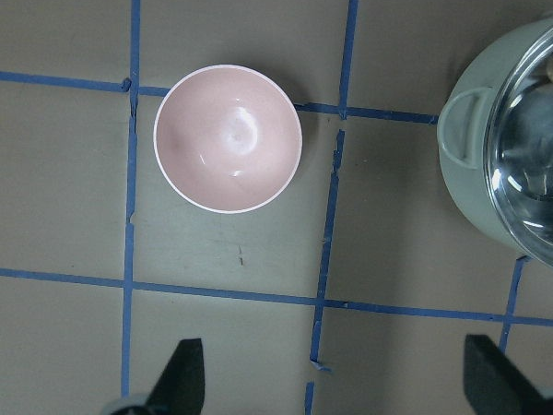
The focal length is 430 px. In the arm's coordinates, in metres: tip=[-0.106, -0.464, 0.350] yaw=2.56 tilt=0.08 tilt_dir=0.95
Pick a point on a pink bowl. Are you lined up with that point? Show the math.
Pink bowl: pixel (228, 140)
Spot straight below the gripper: (308, 189)
Error right in the image ≈ -0.092 m
Error up in the image ≈ 0.060 m
Image right, in the arm's axes = (cos(yaw), sin(yaw)) = (cos(2.56), sin(2.56)) = (-0.836, 0.549)
Image up, in the arm's axes = (-sin(yaw), cos(yaw)) = (-0.549, -0.836)
Move = error right × image right + error up × image up = -0.092 × (-0.836, 0.549) + 0.060 × (-0.549, -0.836) = (0.044, -0.101) m
Goal = tip + move = (-0.106, -0.464) + (0.044, -0.101) = (-0.062, -0.565) m
Distance to move = √(0.044² + (-0.101)²) = 0.110 m
Lined up (within 0.02 m)? 0.110 ≥ 0.02, so no
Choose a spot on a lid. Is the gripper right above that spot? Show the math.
Lid: pixel (537, 134)
Spot straight below the gripper: (308, 189)
Error right in the image ≈ 0.242 m
Error up in the image ≈ 0.066 m
Image right, in the arm's axes = (cos(yaw), sin(yaw)) = (cos(2.56), sin(2.56)) = (-0.836, 0.549)
Image up, in the arm's axes = (-sin(yaw), cos(yaw)) = (-0.549, -0.836)
Move = error right × image right + error up × image up = 0.242 × (-0.836, 0.549) + 0.066 × (-0.549, -0.836) = (-0.239, 0.078) m
Goal = tip + move = (-0.106, -0.464) + (-0.239, 0.078) = (-0.345, -0.386) m
Distance to move = √((-0.239)² + 0.078²) = 0.251 m
Lined up (within 0.02 m)? 0.251 ≥ 0.02, so no
